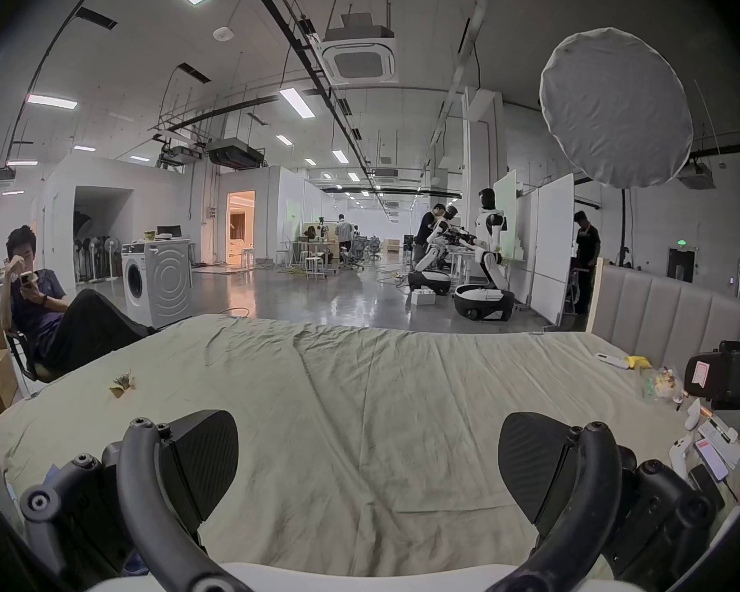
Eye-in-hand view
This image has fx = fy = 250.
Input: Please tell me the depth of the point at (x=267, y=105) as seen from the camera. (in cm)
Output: That's 510.4 centimetres.
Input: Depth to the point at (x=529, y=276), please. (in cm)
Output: The camera is 325.2 centimetres from the point at (x=529, y=276).
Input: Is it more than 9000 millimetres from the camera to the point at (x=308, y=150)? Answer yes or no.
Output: No
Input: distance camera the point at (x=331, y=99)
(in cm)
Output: That's 442.3 centimetres.
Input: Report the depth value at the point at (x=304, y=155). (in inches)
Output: It's roughly 285.6 inches from the lens.
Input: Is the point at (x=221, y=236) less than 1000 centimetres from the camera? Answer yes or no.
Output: Yes
